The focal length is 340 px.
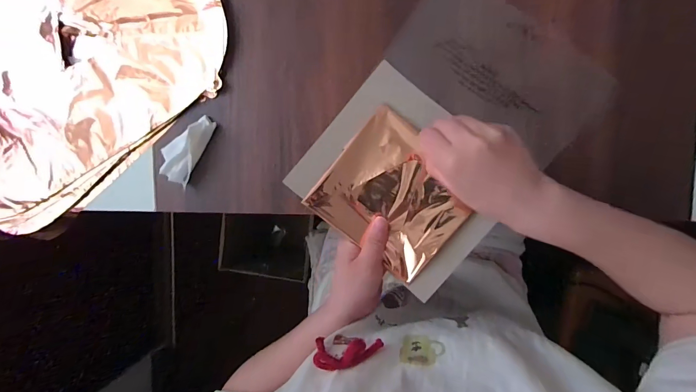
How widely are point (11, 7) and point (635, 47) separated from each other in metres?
0.675

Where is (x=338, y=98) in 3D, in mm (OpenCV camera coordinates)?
(-10, -105, 363)

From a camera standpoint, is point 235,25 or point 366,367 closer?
point 366,367

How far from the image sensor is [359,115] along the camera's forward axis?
1.145ft

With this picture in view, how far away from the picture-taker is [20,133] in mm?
401

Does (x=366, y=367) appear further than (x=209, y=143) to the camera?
No

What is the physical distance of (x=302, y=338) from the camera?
37.5 centimetres

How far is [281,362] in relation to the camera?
1.237 ft

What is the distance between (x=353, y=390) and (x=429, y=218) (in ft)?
0.562

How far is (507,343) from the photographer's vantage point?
292 mm

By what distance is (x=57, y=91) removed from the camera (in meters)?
0.386

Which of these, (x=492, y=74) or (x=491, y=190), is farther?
(x=492, y=74)

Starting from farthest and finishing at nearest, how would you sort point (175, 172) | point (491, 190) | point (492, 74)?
1. point (175, 172)
2. point (492, 74)
3. point (491, 190)

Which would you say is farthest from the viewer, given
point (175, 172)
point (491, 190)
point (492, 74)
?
point (175, 172)

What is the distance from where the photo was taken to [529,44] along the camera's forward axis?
1.082 ft

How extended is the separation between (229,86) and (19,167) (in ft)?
0.920

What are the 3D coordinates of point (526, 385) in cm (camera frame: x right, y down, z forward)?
(13.5, 14.3, 25.5)

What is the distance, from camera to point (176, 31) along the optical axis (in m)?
0.374

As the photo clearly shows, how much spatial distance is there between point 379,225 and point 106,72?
352 millimetres

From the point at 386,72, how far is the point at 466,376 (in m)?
0.289

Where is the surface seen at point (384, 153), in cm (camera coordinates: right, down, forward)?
(3.7, -4.4, 34.6)

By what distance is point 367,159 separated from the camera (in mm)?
347

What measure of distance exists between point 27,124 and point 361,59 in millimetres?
397
